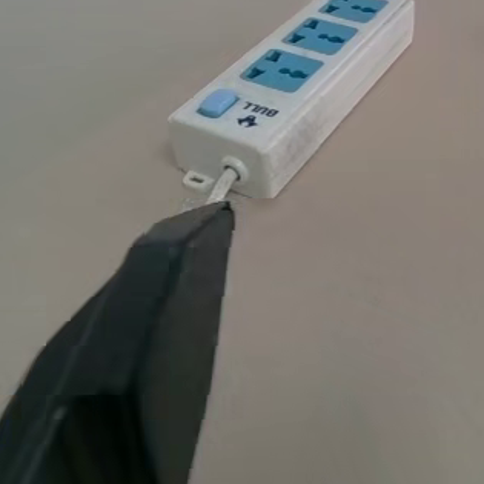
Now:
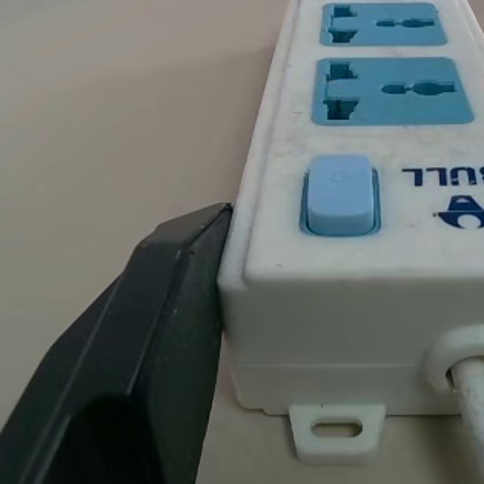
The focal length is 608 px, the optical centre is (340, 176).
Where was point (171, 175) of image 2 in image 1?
[363, 150]
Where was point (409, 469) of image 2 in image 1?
[466, 295]
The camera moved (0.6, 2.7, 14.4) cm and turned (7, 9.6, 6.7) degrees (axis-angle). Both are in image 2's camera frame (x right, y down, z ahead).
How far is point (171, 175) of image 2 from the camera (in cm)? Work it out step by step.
Match in image 1: (363, 150)
Lens distortion: small
Corrected for the turn = (363, 150) rotated by (-7, -9.6, -6.7) degrees = (262, 228)
Shift in x = 262 - 171 = 91 px
Pixels from centre = 262 - 340 = -78 px
Depth = (focal length * move right - pixels from centre * move ahead) / shift = (608 * 0.6 - (-78) * 14.4) / 91 = (364.8 - (-1123.2)) / 91 = 1488 / 91 = 16.4 cm
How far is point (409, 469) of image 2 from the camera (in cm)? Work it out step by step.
Match in image 1: (466, 295)
Lens distortion: small
Corrected for the turn = (466, 295) rotated by (-7, -9.6, -6.7) degrees = (382, 361)
Shift in y = 361 - 469 = -108 px
Pixels from centre = 361 - 176 = 185 px
Depth = (focal length * move down - pixels from centre * move ahead) / shift = (608 * 2.7 - 185 * 14.4) / (-108) = (1641.6 - 2664) / (-108) = -1022.4 / (-108) = 9.5 cm
